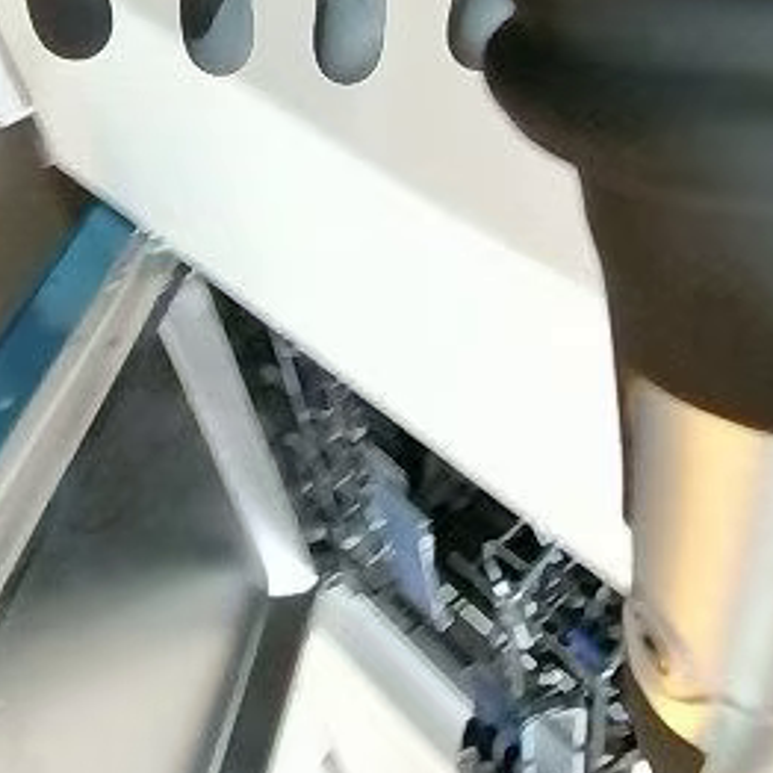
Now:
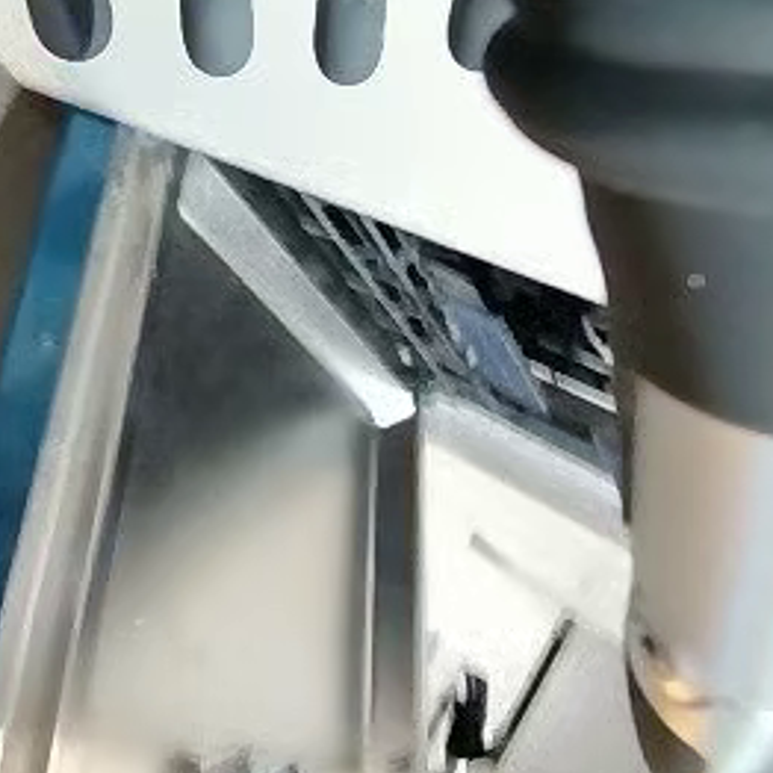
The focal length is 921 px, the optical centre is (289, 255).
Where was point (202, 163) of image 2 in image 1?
[196, 283]
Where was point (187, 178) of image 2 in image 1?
[179, 294]
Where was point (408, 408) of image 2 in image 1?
[307, 584]
